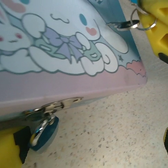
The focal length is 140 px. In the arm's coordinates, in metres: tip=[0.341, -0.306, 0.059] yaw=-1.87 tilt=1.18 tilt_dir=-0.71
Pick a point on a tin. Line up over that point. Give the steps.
Tin: at (53, 80)
Spot straight below the gripper: (60, 140)
Gap right in the image ≈ -0.048 m
Gap up in the image ≈ 0.010 m
Image right, in the arm's axes = (cos(yaw), sin(yaw)) = (cos(-1.87), sin(-1.87)) = (-0.295, -0.956)
Image up, in the arm's axes = (-sin(yaw), cos(yaw)) = (0.956, -0.295)
Move = gap right × image right + gap up × image up = -0.048 × (-0.295, -0.956) + 0.010 × (0.956, -0.295) = (0.024, 0.043) m
New position = tip + move = (0.341, -0.306) + (0.024, 0.043) = (0.365, -0.263) m
Distance to move = √(0.024² + 0.043²) = 0.049 m
Lined up already (within 0.02 m)? 0.049 ≥ 0.02, so no
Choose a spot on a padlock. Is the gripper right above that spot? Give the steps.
Padlock: at (42, 130)
Spot straight below the gripper: (60, 140)
Gap right in the image ≈ -0.030 m
Gap up in the image ≈ 0.000 m
Image right, in the arm's axes = (cos(yaw), sin(yaw)) = (cos(-1.87), sin(-1.87)) = (-0.295, -0.956)
Image up, in the arm's axes = (-sin(yaw), cos(yaw)) = (0.956, -0.295)
Move = gap right × image right + gap up × image up = -0.030 × (-0.295, -0.956) + 0.000 × (0.956, -0.295) = (0.009, 0.029) m
New position = tip + move = (0.341, -0.306) + (0.009, 0.029) = (0.350, -0.277) m
Distance to move = √(0.009² + 0.029²) = 0.030 m
Lined up (within 0.02 m)? 0.030 ≥ 0.02, so no
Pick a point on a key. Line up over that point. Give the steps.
Key: at (122, 25)
Spot straight below the gripper: (60, 140)
Gap right in the image ≈ -0.013 m, ignoring height (the point only appears right of the landing spot because of the viewpoint)
Gap up in the image ≈ 0.065 m
Image right, in the arm's axes = (cos(yaw), sin(yaw)) = (cos(-1.87), sin(-1.87)) = (-0.295, -0.956)
Image up, in the arm's axes = (-sin(yaw), cos(yaw)) = (0.956, -0.295)
Move = gap right × image right + gap up × image up = -0.013 × (-0.295, -0.956) + 0.065 × (0.956, -0.295) = (0.066, -0.007) m
New position = tip + move = (0.341, -0.306) + (0.066, -0.007) = (0.407, -0.313) m
Distance to move = √(0.066² + (-0.007)²) = 0.066 m
Lined up already (within 0.02 m)? 0.066 ≥ 0.02, so no
